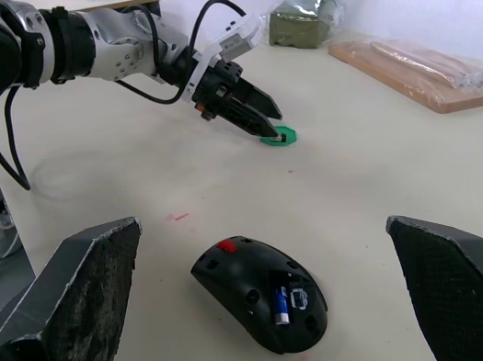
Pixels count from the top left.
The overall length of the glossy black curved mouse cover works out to 9.8 centimetres.
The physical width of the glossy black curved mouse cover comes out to 5.8 centimetres.
